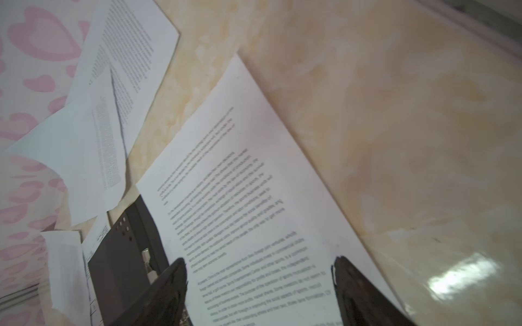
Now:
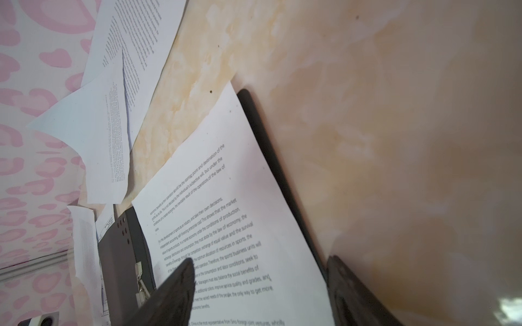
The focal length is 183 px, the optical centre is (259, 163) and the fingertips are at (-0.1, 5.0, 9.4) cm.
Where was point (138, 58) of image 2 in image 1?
[130, 82]
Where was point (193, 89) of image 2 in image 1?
[187, 108]
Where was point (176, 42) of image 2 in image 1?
[169, 70]
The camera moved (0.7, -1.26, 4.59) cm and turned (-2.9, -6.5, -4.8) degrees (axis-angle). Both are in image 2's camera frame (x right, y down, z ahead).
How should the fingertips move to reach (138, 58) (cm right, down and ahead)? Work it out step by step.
In image 1: (130, 82)
Lens distortion: small
Without the rotation = (130, 82) rotated by (2.9, 6.5, 4.8) degrees = (163, 67)
Disparity in x = 163 - 138 = 25 px
Pixels from centre = 163 - 259 = -96 px
Depth = (focal length * move right - pixels from centre * move ahead) / disparity = (183 * 0.7 - (-96) * 4.59) / 25 = (128.1 - (-440.64)) / 25 = 568.74 / 25 = 22.7 cm
Right of the camera ≈ -15.0 cm
Down from the camera ≈ -12.3 cm
Offset = (right, down, depth) - fingertips = (-15.0, -12.3, 22.7) - (-0.1, 5.0, 9.4) = (-14.9, -17.3, 13.3) cm
Between the fingers? no
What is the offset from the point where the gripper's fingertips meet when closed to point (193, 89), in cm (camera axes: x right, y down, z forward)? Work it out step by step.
In image 1: (187, 108)
Lens distortion: small
Without the rotation = (187, 108) rotated by (2.9, 6.5, 4.8) degrees = (214, 95)
Disparity in x = 214 - 193 = 21 px
Pixels from centre = 214 - 259 = -45 px
Depth = (focal length * move right - pixels from centre * move ahead) / disparity = (183 * 0.7 - (-45) * 4.59) / 21 = (128.1 - (-206.55)) / 21 = 334.65 / 21 = 15.9 cm
Right of the camera ≈ -5.8 cm
Down from the camera ≈ -6.1 cm
Offset = (right, down, depth) - fingertips = (-5.8, -6.1, 15.9) - (-0.1, 5.0, 9.4) = (-5.7, -11.1, 6.5) cm
Between the fingers? no
